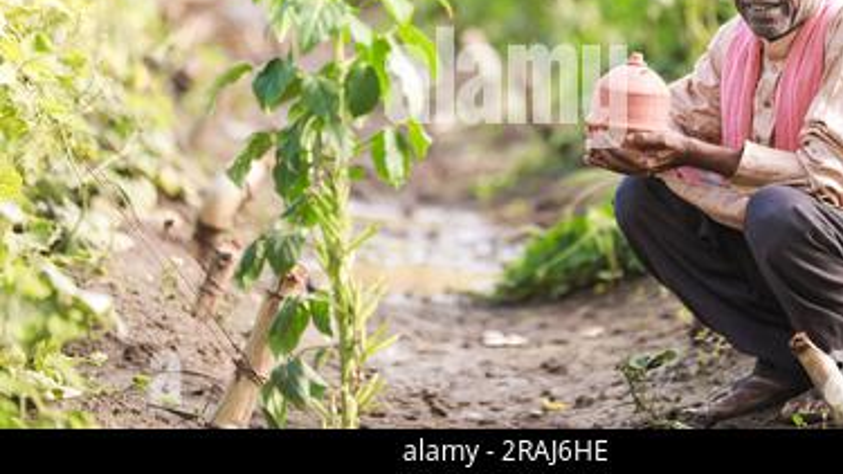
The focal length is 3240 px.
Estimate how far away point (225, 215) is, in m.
9.918
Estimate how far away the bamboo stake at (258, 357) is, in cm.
761.0
